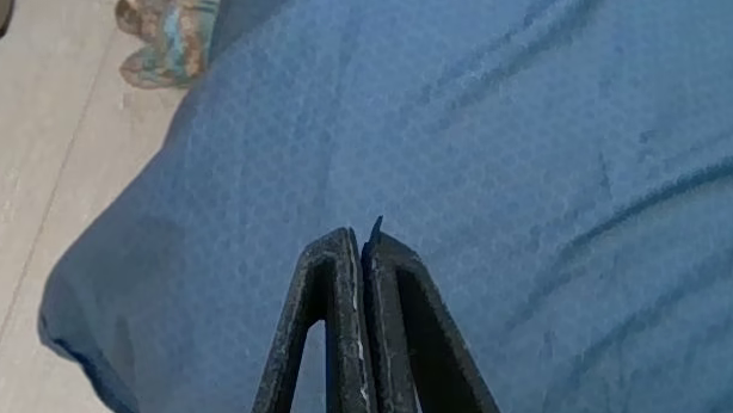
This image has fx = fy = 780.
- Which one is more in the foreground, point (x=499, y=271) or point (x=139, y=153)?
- Point (x=499, y=271)
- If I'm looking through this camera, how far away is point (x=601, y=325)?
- 0.346 m
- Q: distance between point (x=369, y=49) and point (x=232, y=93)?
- 0.072 m
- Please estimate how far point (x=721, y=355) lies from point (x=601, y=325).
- 0.054 m
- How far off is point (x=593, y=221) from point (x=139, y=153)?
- 1.018 m
